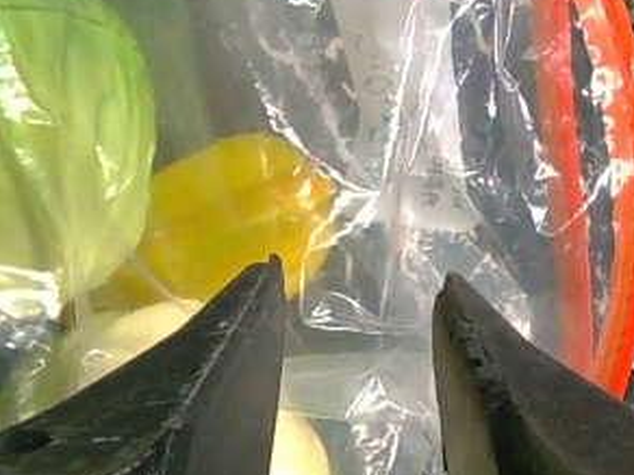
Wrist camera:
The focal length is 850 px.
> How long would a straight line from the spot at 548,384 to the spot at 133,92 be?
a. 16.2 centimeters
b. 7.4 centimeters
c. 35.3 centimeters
a.
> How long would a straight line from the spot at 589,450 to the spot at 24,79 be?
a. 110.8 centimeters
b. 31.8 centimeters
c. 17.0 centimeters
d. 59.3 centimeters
c.
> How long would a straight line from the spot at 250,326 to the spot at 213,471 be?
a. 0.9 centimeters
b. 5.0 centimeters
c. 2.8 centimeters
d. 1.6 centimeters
c.
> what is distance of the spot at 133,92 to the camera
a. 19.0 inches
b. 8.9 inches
b.
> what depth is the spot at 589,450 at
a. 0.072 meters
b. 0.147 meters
a.
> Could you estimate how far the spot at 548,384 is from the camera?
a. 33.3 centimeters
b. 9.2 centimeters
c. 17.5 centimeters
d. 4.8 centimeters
b.
